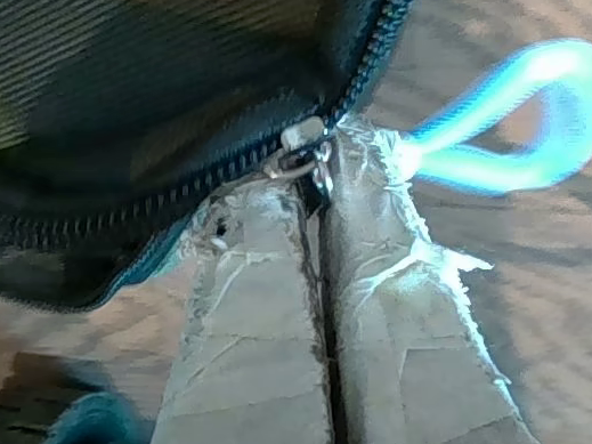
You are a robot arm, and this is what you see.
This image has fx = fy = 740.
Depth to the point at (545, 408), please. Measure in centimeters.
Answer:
36.3 cm.
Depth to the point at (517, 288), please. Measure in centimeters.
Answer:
32.7 cm.
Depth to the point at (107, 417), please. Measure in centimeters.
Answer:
40.9 cm.
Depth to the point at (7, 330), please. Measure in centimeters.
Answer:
43.6 cm.
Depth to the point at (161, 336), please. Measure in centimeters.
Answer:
40.2 cm.
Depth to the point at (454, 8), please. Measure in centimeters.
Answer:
26.4 cm.
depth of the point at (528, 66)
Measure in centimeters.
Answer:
27.0 cm.
